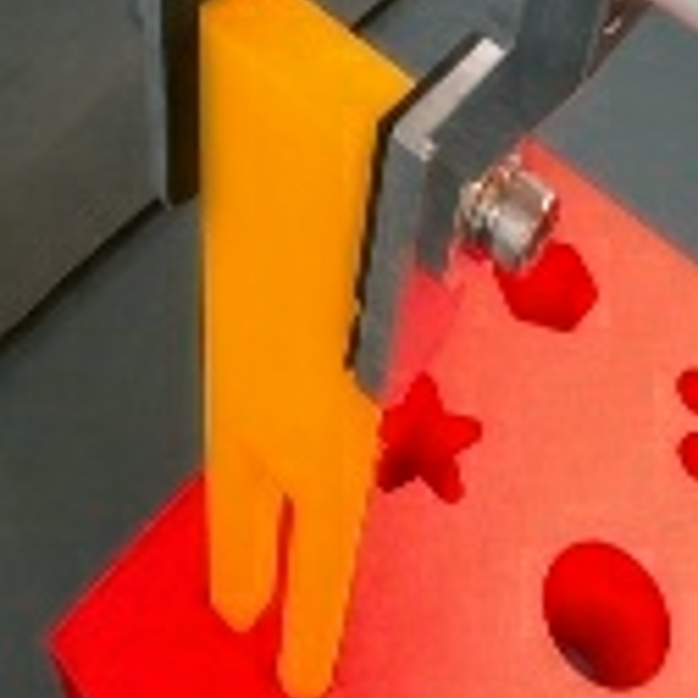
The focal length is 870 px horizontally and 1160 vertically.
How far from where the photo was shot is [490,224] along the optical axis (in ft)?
0.371

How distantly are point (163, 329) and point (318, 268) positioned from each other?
0.223 meters

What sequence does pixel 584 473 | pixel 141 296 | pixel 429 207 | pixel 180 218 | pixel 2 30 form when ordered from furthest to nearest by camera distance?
pixel 180 218, pixel 141 296, pixel 2 30, pixel 584 473, pixel 429 207

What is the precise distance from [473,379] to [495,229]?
0.181 m

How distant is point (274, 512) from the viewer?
0.206 meters

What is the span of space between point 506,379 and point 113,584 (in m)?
0.136

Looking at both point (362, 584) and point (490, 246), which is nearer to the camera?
point (490, 246)

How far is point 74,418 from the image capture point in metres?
0.326

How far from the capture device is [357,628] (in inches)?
9.59

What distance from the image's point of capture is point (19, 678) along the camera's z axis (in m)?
0.274

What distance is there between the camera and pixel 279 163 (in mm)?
136

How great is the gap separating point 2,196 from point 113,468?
93 mm

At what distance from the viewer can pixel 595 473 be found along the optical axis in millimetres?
277

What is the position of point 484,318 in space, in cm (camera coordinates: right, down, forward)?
(4.5, -0.7, 30.4)

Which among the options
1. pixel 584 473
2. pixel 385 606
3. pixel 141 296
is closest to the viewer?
pixel 385 606

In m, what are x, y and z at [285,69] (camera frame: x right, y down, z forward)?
(-0.010, -0.031, 0.129)

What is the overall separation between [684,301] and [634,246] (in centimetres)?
2.3

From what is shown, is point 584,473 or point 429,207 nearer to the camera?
point 429,207

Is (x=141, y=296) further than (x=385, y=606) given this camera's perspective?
Yes

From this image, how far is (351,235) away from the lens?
132 mm

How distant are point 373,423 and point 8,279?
0.224m

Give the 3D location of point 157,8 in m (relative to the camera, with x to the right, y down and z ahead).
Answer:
(-0.029, -0.038, 0.129)

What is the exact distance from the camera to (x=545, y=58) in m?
0.109
